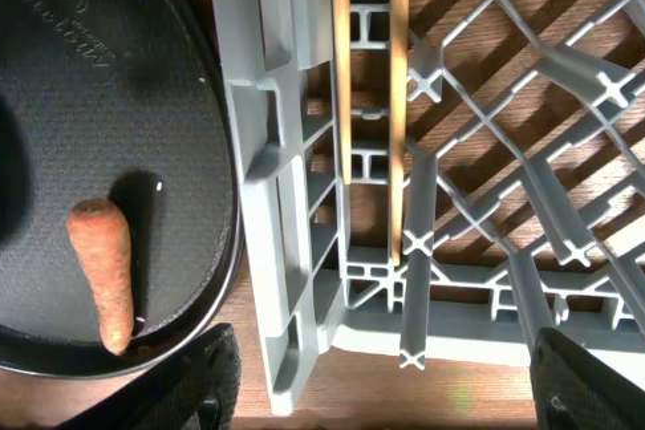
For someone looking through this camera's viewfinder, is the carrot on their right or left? Left
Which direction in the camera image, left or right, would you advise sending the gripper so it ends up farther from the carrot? Right
